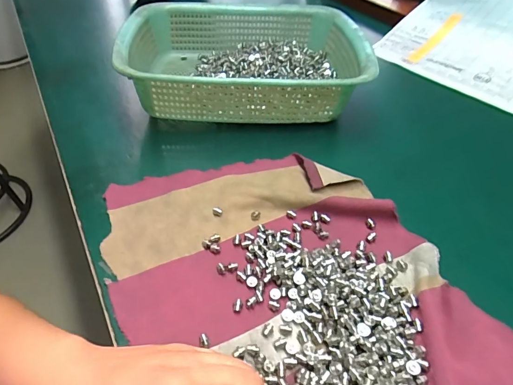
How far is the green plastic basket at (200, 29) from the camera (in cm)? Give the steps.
Edges: (111, 59), (378, 68)
True size ≈ 35.5 cm
Size in the image = √((378 - 111)² + (68 - 59)²) = 267 px
Focal length ≈ 360 px
Distance from the camera = focal length × true size / size in the image = 360 × 35.5 / 267 = 47.9 cm
